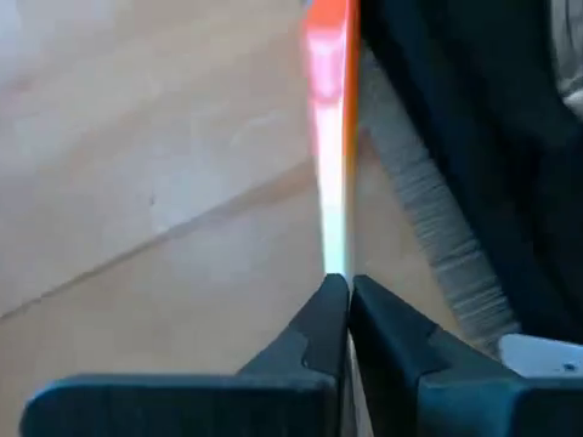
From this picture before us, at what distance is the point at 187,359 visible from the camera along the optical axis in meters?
0.129

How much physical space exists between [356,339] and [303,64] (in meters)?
0.092

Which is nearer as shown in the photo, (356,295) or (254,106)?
(356,295)

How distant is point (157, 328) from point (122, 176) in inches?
2.04

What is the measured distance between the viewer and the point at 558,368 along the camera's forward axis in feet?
0.327

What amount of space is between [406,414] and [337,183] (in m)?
0.077

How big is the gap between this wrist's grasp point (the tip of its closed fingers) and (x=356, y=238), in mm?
24

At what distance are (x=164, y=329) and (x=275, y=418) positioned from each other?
10.5 centimetres

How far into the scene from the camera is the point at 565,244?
10.4 centimetres

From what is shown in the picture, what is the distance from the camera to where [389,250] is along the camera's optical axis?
0.418ft

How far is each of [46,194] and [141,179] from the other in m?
0.033

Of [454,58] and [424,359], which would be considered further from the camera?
[454,58]

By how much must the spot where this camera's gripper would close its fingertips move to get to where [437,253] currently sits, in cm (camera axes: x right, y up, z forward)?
(3.2, 0.9, 1.7)

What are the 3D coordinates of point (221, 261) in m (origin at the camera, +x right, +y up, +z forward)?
(-0.023, -0.014, 0.131)

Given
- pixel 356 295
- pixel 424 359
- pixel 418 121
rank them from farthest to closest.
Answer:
pixel 418 121 → pixel 356 295 → pixel 424 359

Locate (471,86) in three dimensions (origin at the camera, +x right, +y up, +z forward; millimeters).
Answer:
(50, 36, 105)

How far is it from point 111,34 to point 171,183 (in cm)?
5.7

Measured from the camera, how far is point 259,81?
0.134 metres

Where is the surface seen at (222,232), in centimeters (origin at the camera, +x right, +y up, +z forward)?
(-2.2, -0.5, 13.1)

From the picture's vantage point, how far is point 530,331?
0.355 feet

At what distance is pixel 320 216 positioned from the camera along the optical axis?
12.9 cm

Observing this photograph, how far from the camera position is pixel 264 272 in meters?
0.130

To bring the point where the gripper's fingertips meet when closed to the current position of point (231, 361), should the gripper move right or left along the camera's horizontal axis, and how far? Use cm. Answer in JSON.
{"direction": "left", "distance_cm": 3.5}

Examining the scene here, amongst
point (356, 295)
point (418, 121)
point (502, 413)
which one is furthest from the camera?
point (418, 121)

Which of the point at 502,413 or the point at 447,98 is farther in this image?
the point at 447,98

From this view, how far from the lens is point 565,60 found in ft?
0.369

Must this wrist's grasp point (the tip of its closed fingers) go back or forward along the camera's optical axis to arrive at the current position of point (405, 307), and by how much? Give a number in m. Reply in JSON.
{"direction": "back", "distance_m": 0.028}
